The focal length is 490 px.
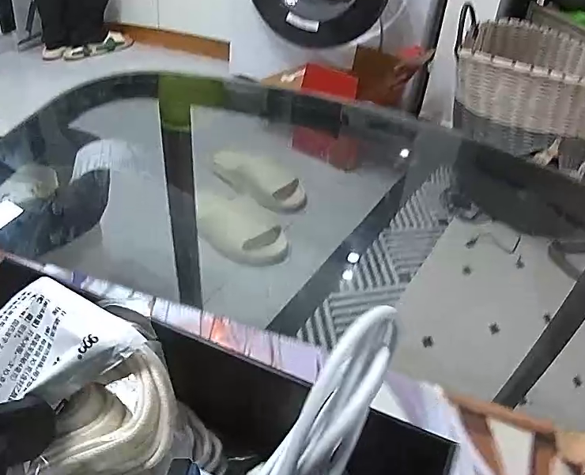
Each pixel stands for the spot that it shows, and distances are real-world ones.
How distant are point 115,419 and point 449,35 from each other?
1.237 metres

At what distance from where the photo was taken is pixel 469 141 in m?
0.427

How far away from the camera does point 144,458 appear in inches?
4.69

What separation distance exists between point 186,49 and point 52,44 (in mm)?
564

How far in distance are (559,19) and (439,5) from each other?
331mm

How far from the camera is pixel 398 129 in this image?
0.441m

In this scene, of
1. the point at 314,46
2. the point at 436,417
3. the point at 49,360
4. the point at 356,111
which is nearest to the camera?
the point at 49,360

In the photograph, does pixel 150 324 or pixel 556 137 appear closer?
pixel 150 324

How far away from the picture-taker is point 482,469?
18.9 centimetres

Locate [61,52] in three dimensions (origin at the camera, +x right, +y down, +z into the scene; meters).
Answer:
(-0.875, -0.788, 1.683)

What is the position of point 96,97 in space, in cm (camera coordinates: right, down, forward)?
(-20.1, -15.8, 47.4)

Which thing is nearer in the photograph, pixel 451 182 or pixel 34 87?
pixel 451 182

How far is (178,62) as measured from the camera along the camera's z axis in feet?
5.320

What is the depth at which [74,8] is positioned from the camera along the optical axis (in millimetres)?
1596

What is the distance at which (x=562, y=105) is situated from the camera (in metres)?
0.834

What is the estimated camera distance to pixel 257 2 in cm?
126.8

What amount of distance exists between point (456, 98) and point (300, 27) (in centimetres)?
46.6

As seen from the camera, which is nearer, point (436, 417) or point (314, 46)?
point (436, 417)

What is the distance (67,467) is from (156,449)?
0.027 meters

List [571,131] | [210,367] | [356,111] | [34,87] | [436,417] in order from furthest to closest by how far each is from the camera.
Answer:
[34,87], [571,131], [356,111], [436,417], [210,367]

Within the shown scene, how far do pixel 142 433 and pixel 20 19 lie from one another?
232.4cm

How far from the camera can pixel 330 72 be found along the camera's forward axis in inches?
41.28

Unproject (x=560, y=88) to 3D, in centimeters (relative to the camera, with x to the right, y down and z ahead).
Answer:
(50.8, -31.6, 80.9)
